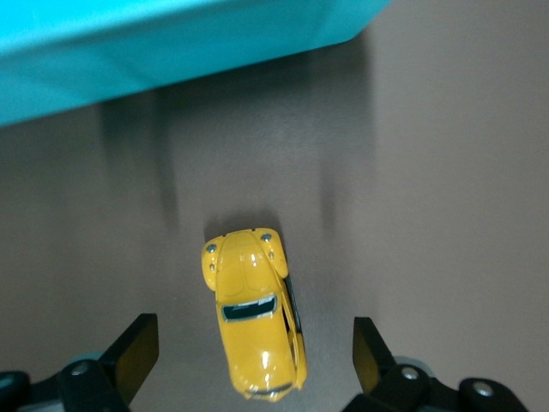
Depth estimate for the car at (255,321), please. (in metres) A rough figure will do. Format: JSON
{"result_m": 0.17}
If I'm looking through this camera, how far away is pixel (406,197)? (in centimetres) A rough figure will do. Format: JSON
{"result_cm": 20}
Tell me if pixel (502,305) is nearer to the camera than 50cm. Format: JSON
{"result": true}
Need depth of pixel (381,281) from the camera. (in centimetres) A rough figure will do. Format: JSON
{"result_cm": 21}
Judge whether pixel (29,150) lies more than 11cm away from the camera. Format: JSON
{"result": true}
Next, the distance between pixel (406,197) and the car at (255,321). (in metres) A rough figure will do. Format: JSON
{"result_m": 0.11}
